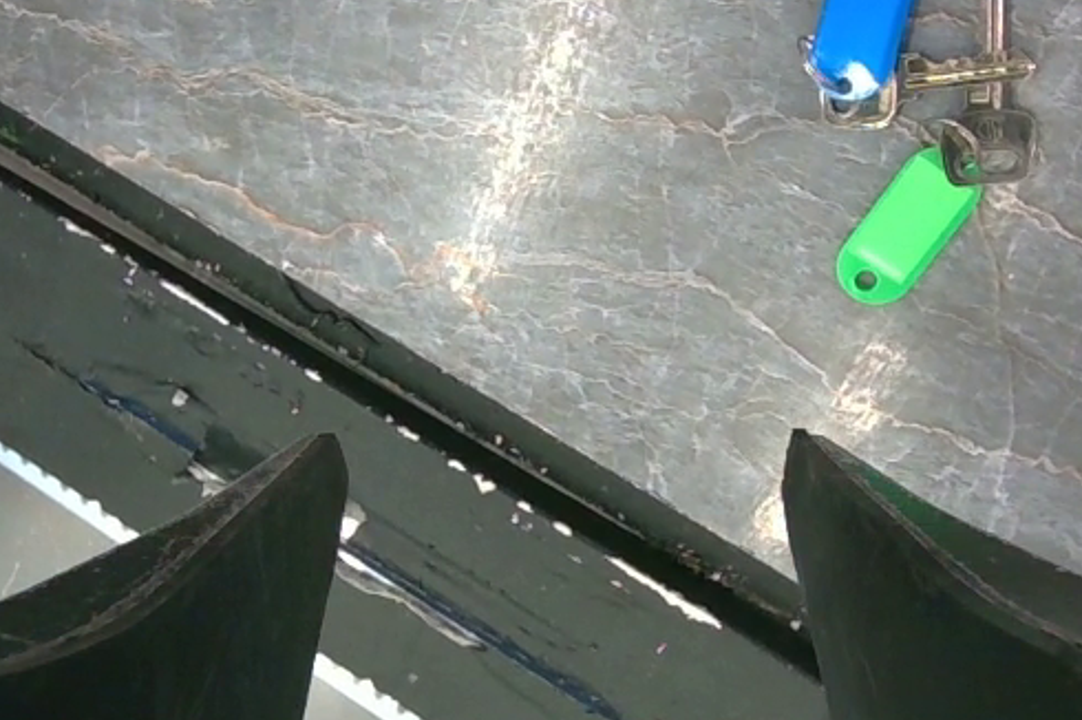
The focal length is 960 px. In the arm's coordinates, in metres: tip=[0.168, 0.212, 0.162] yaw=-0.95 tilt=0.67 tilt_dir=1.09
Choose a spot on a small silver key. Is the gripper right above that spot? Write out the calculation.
Small silver key: pixel (985, 142)
Where the gripper would land: (735, 263)
Gap right in the picture ≈ 0.065 m
Gap up in the picture ≈ 0.038 m
Picture right, in the arm's axes = (cos(yaw), sin(yaw)) = (cos(-0.95), sin(-0.95)) = (0.582, -0.813)
Picture up, in the arm's axes = (-sin(yaw), cos(yaw)) = (0.813, 0.582)
Move = gap right × picture right + gap up × picture up = 0.065 × (0.582, -0.813) + 0.038 × (0.813, 0.582) = (0.069, -0.031) m
New position = tip + move = (0.168, 0.212) + (0.069, -0.031) = (0.237, 0.181) m
Length of the move = √(0.069² + (-0.031)²) = 0.076 m
Lined up (within 0.02 m)? 0.076 ≥ 0.02, so no
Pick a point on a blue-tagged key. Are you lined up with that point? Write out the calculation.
Blue-tagged key: pixel (855, 45)
Where the gripper would land: (735, 263)
Gap right in the picture ≈ 0.031 m
Gap up in the picture ≈ 0.062 m
Picture right, in the arm's axes = (cos(yaw), sin(yaw)) = (cos(-0.95), sin(-0.95)) = (0.582, -0.813)
Picture up, in the arm's axes = (-sin(yaw), cos(yaw)) = (0.813, 0.582)
Move = gap right × picture right + gap up × picture up = 0.031 × (0.582, -0.813) + 0.062 × (0.813, 0.582) = (0.068, 0.011) m
New position = tip + move = (0.168, 0.212) + (0.068, 0.011) = (0.236, 0.223) m
Length of the move = √(0.068² + 0.011²) = 0.069 m
Lined up (within 0.02 m)? 0.069 ≥ 0.02, so no
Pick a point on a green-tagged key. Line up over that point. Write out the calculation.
Green-tagged key: pixel (899, 237)
Where the gripper would land: (735, 263)
Gap right in the picture ≈ 0.046 m
Gap up in the picture ≈ 0.011 m
Picture right, in the arm's axes = (cos(yaw), sin(yaw)) = (cos(-0.95), sin(-0.95)) = (0.582, -0.813)
Picture up, in the arm's axes = (-sin(yaw), cos(yaw)) = (0.813, 0.582)
Move = gap right × picture right + gap up × picture up = 0.046 × (0.582, -0.813) + 0.011 × (0.813, 0.582) = (0.036, -0.031) m
New position = tip + move = (0.168, 0.212) + (0.036, -0.031) = (0.204, 0.181) m
Length of the move = √(0.036² + (-0.031)²) = 0.048 m
Lined up before moving (within 0.02 m)? 0.048 ≥ 0.02, so no
